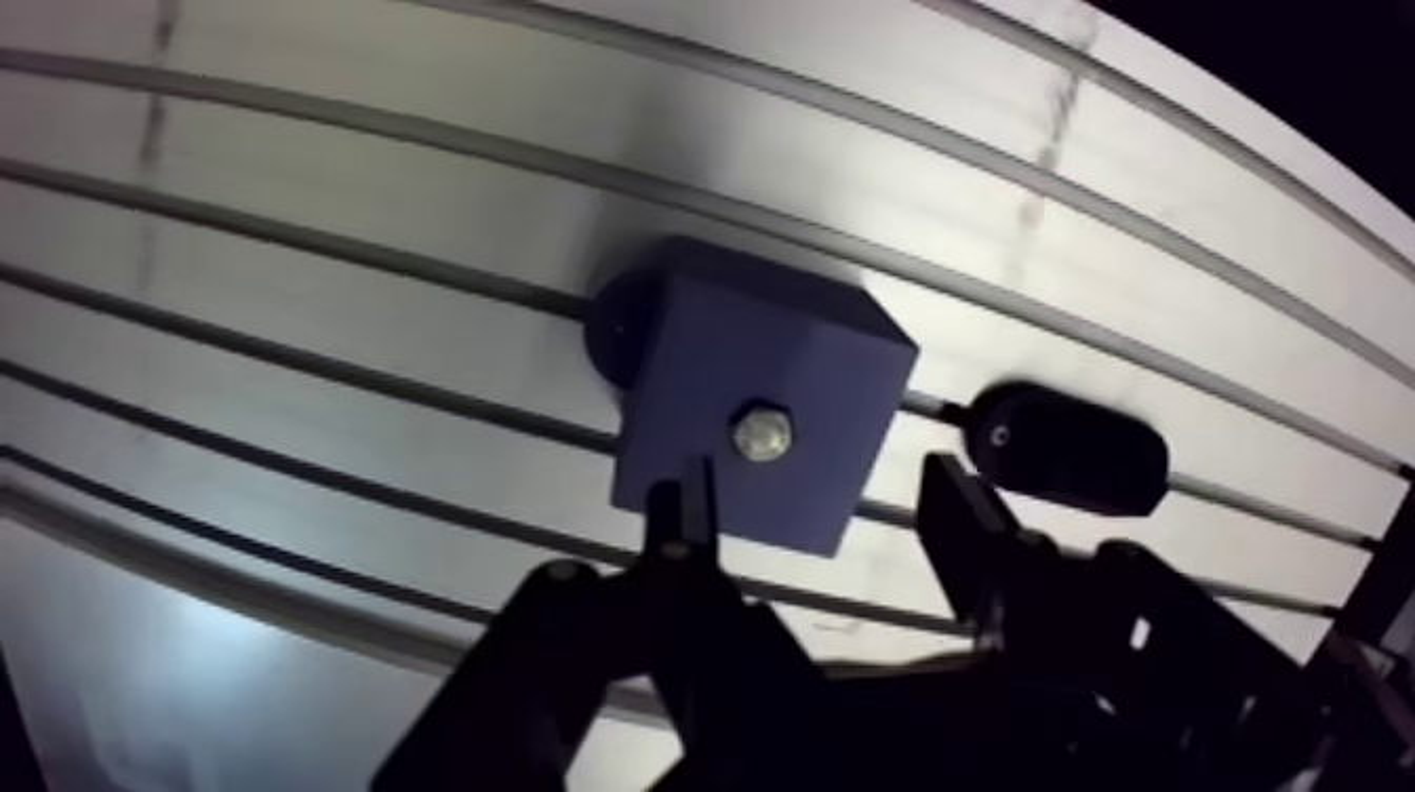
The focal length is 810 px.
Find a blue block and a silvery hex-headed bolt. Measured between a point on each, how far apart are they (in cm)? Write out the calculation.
Blue block: pixel (727, 348), depth: about 22.8 cm
Silvery hex-headed bolt: pixel (763, 437), depth: about 23.5 cm
Offset in the image plane: about 2.8 cm
Depth offset = 23.5 - 22.8 = 0.7 cm
Total distance = sqrt(offset in the image plane^2 + depth offset^2) = sqrt(2.8^2 + 0.7^2) = 2.9 cm
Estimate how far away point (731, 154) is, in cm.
27.4
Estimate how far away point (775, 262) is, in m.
0.286
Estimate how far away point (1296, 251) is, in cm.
28.3
